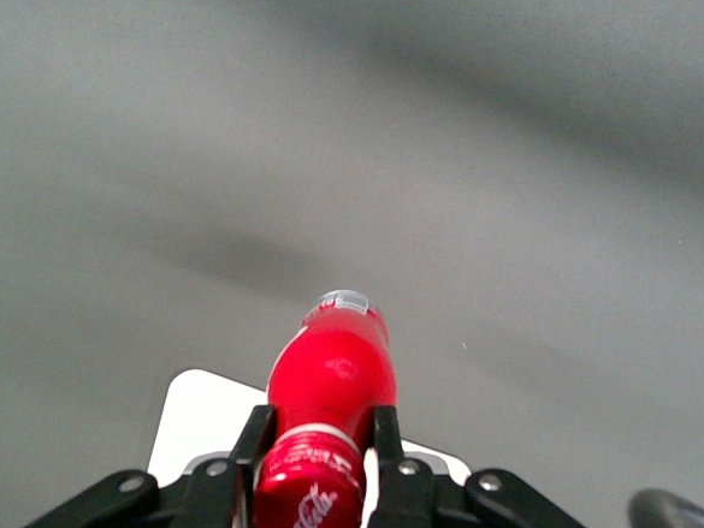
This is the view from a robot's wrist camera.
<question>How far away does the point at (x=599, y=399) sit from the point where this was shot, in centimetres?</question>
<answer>About 52.4 centimetres from the camera.</answer>
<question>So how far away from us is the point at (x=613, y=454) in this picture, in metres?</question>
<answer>Its depth is about 0.543 metres.</answer>
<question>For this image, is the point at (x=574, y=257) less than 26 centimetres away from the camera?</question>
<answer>no</answer>
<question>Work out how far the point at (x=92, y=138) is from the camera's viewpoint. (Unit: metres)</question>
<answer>Maybe 0.469 metres.</answer>
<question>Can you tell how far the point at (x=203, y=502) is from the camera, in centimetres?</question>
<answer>Somewhere near 9.6 centimetres.</answer>
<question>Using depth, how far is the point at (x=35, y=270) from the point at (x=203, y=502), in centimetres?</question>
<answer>I get 52.9 centimetres.</answer>
